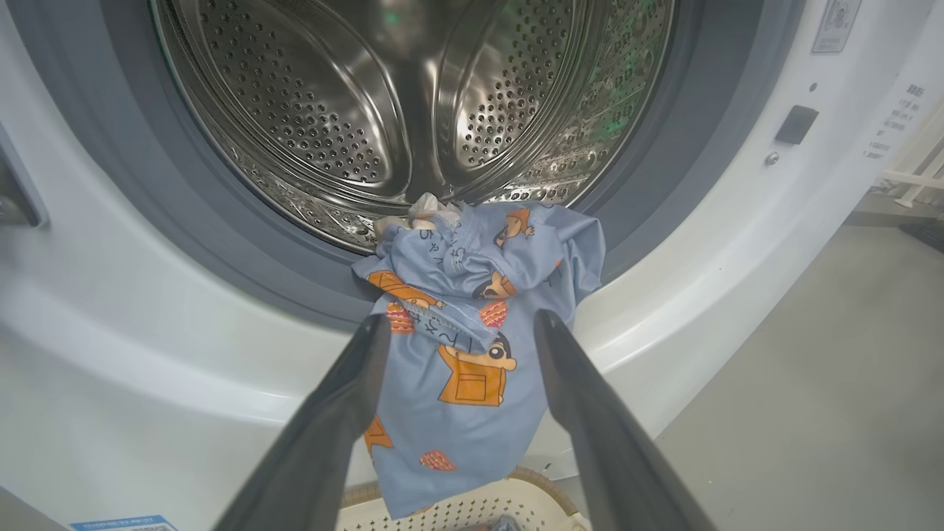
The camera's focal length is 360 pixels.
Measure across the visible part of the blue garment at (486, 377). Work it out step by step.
Physical size ≈ 16.9 cm
Edge pixels: (475, 206), (493, 480)
Size in the image = √((493 - 475)² + (480 - 206)²) = 275 px
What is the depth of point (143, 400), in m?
0.19
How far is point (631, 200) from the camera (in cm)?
25.7
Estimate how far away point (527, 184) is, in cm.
55.3
